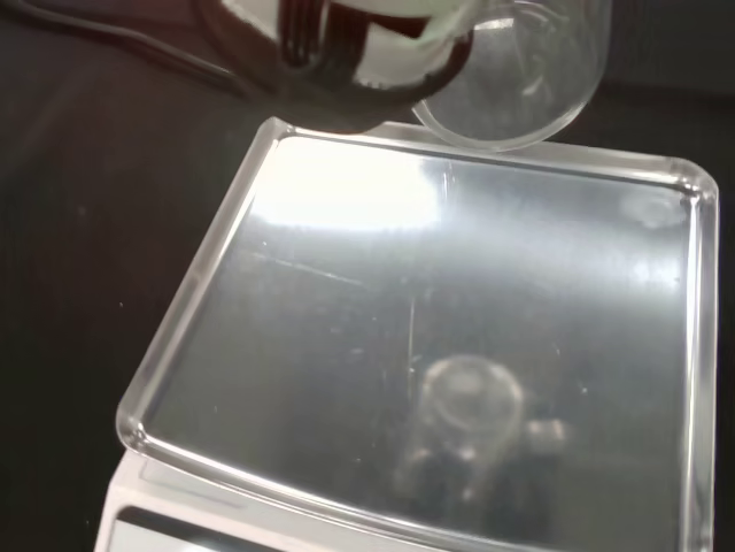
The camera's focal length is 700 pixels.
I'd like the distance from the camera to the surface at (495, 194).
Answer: 28.2 cm
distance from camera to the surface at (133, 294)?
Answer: 35.8 cm
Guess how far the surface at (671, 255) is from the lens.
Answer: 25.7 cm
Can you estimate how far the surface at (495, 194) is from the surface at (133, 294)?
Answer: 19.1 cm
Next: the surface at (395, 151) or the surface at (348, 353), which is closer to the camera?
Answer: The surface at (348, 353)
